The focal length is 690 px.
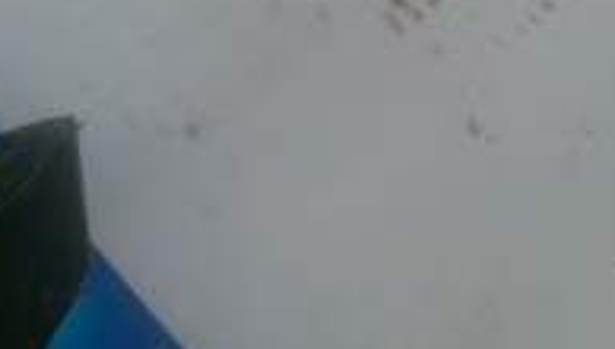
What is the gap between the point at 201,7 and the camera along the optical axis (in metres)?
0.347

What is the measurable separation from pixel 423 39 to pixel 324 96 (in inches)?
2.32

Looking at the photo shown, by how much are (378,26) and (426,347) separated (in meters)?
0.165

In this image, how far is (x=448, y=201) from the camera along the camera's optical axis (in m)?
0.358

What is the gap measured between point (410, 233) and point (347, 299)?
47 millimetres

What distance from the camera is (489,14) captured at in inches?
13.92

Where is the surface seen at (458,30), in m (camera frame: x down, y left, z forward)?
(-0.075, -0.078, 0.353)

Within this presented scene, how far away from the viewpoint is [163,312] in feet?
1.161

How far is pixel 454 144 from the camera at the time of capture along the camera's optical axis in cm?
35.6

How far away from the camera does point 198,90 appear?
349 mm

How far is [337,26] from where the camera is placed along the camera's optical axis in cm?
35.0

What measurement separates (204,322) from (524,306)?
16.4 cm

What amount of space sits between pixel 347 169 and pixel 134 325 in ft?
0.415

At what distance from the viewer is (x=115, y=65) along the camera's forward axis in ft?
1.137

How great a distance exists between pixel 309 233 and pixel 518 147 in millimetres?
117

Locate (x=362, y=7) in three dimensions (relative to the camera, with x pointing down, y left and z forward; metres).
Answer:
(-0.086, -0.029, 0.351)

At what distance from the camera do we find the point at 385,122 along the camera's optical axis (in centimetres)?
35.4

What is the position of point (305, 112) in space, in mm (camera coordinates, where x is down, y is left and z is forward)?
(-32, 1, 352)
